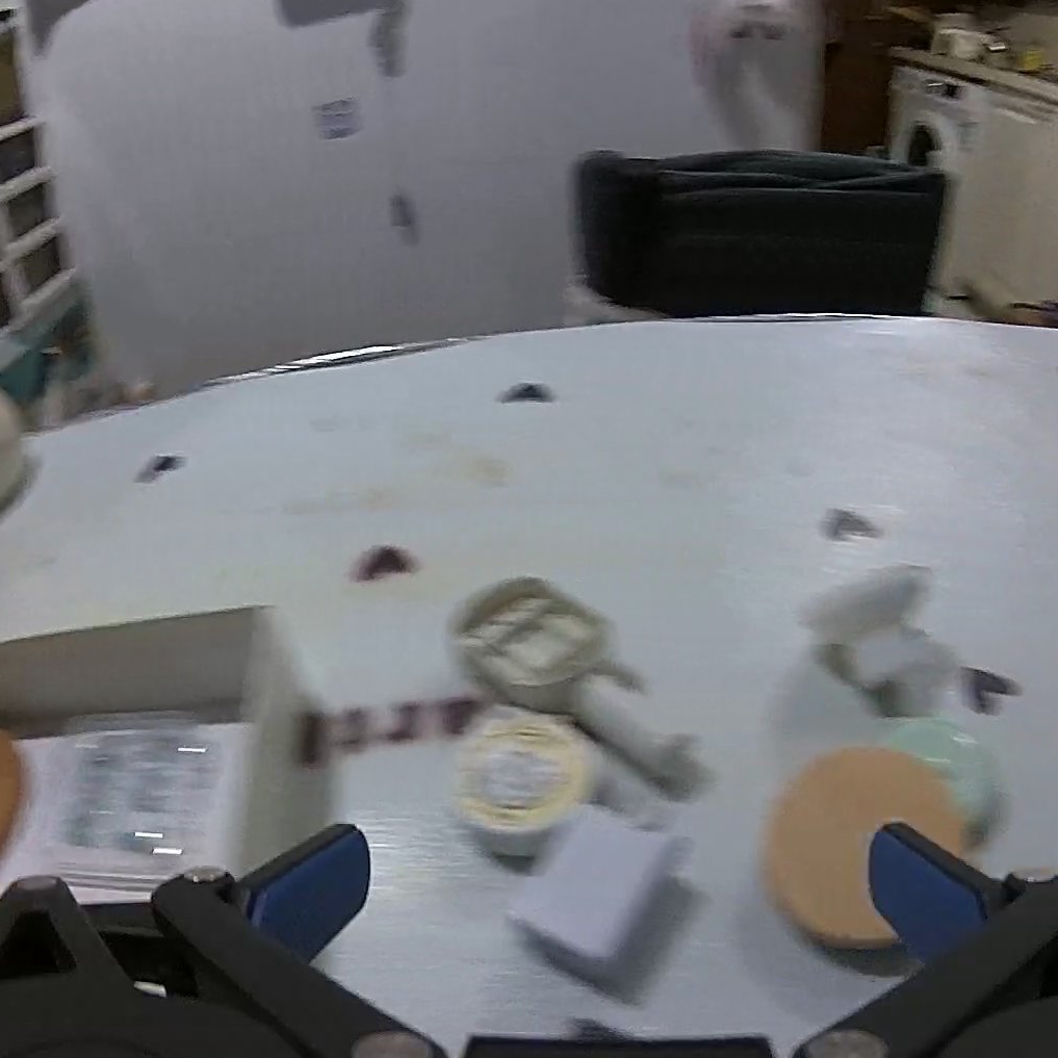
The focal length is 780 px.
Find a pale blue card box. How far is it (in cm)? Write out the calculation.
Pixel: (599, 901)
Opposite edges: (538, 864), (649, 916)
Size in pixels = √((649 - 538)² + (916 - 864)²) = 123 px
Physical size ≈ 3.8 cm
Distance = focal length · physical size / size in pixels = 780 · 3.8 / 123 = 24.1 cm
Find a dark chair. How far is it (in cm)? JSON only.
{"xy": [759, 229], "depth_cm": 63.3}
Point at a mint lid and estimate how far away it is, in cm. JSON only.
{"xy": [958, 758], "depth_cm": 26.3}
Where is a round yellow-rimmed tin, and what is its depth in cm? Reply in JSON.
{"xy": [521, 776], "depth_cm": 26.3}
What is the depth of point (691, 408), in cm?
46.0
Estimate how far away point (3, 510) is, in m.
0.430
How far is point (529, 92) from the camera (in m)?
0.862
